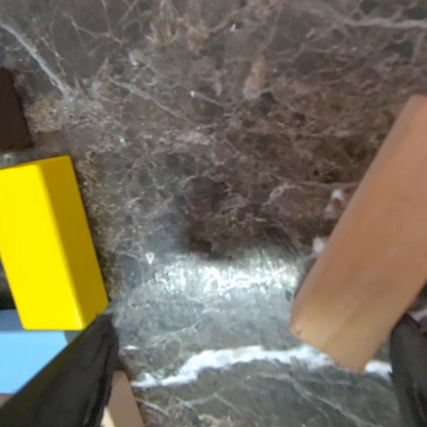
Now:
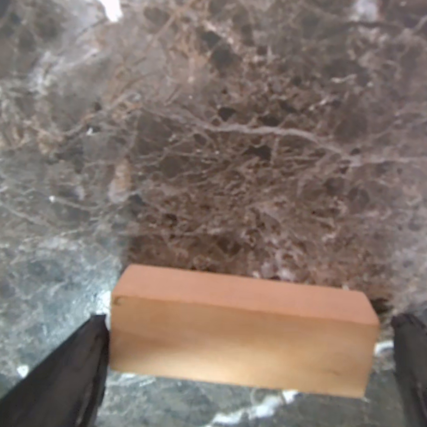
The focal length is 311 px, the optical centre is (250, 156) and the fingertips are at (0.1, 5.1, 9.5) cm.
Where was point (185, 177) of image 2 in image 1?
[318, 75]
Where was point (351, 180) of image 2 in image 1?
out of view
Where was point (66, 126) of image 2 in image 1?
[212, 22]
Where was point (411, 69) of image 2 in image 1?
out of view
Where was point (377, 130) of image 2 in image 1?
out of view
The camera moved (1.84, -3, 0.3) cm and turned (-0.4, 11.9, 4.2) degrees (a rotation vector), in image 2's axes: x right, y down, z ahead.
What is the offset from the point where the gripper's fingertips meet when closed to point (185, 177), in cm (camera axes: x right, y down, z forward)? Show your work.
Match in image 1: (318, 75)
Lens distortion: small
Corrected for the turn = (318, 75) rotated by (0.4, -11.9, -4.2) degrees = (246, 72)
Disparity in y = 72 - 177 = -105 px
Pixels from centre = 72 - 156 = -84 px
Depth = (focal length × move down - pixels from centre × move ahead) / disparity = (311 × (-3) - (-84) × 0.3) / (-105) = (-933 - (-25.2)) / (-105) = -907.8 / (-105) = 8.6 cm
Right of the camera = (x - centre x) × depth / focal length = (185 - 250) × 8.6 / 311 = -1.8 cm
Down from the camera = (y - centre y) × depth / focal length = (177 - 156) × 8.6 / 311 = 0.6 cm
Offset = (right, down, depth) - fingertips = (-1.8, 0.6, 8.6) - (0.1, 5.1, 9.5) = (-1.9, -4.5, -0.9) cm
Would closing now pinch that exact spot? no
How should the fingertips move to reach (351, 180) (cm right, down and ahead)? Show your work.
Match in image 1: out of view, so can't triangulate
Depth by eye ≈ 9.2 cm
Right of the camera = (x - centre x) × depth / focal length = (351 - 250) × 9.2 / 311 = 3.0 cm
Down from the camera = (y - centre y) × depth / focal length = (180 - 156) × 9.2 / 311 = 0.7 cm
Offset = (right, down, depth) - fingertips = (3.0, 0.7, 9.2) - (0.1, 5.1, 9.5) = (2.9, -4.4, -0.3) cm
Would closing now pinch that exact spot? no
